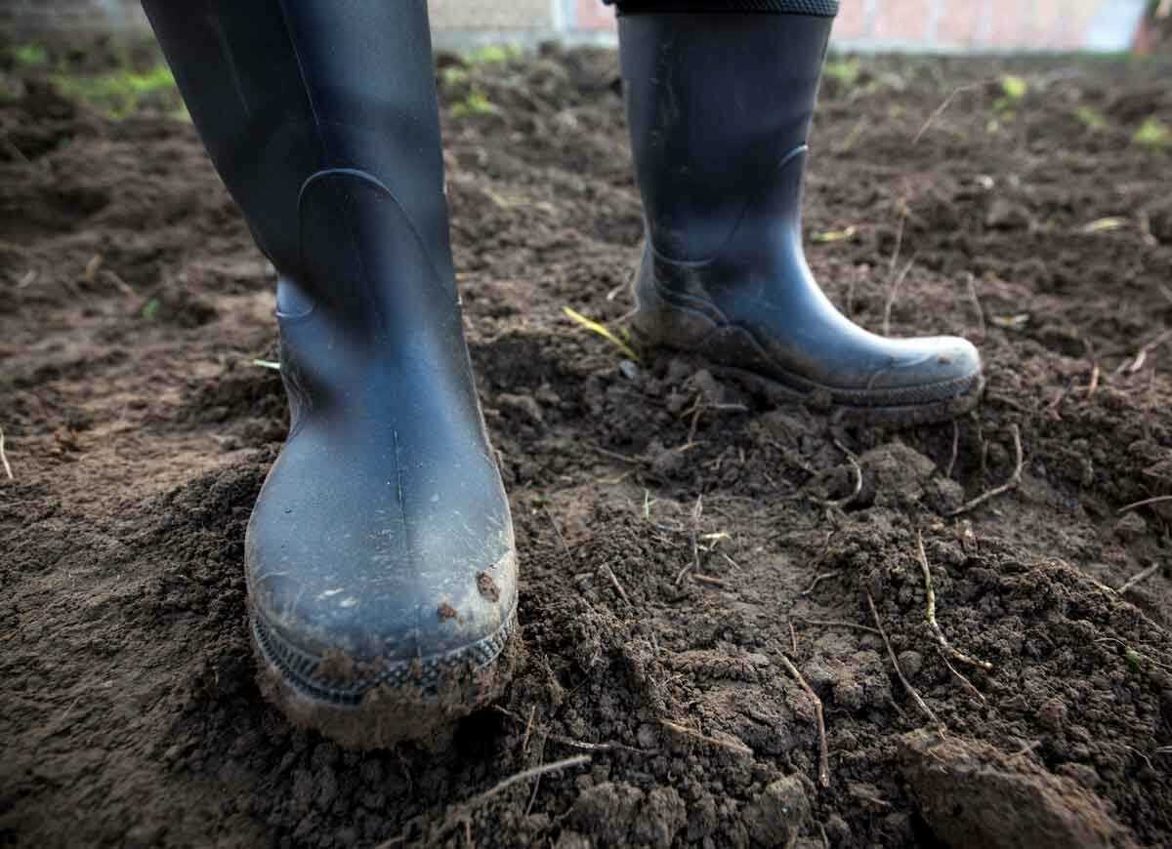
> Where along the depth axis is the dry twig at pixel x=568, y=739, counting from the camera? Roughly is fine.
The dry twig at pixel x=568, y=739 sits about 18 inches away.
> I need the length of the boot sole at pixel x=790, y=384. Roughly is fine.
Around 11 inches long.
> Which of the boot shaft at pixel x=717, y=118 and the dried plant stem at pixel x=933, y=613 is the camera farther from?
That's the boot shaft.
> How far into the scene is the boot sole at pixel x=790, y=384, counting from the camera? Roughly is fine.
Roughly 28 inches from the viewpoint.
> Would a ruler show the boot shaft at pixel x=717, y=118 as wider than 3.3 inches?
Yes.
